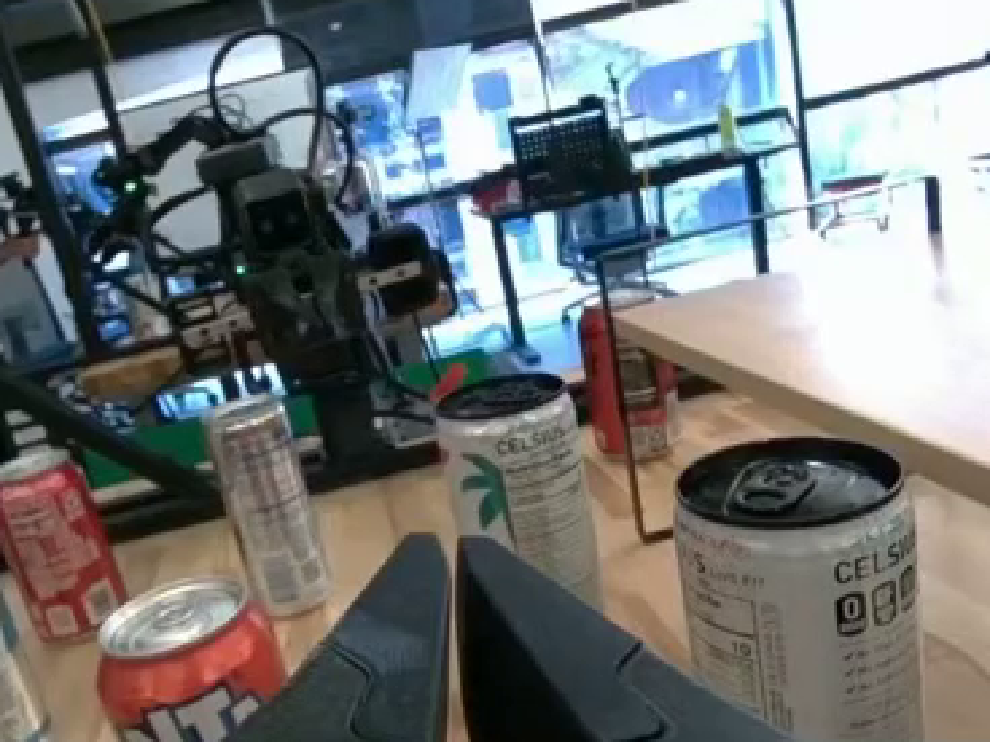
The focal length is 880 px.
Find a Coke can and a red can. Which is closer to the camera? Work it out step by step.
Coke can: pixel (652, 385), depth ≈ 62.6 cm
Red can: pixel (192, 668), depth ≈ 30.6 cm
Compare the depths: 30.6 < 62.6
Closer to the camera: red can
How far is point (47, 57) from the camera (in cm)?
325.6
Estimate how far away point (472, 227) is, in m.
3.92
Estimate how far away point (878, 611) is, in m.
0.20
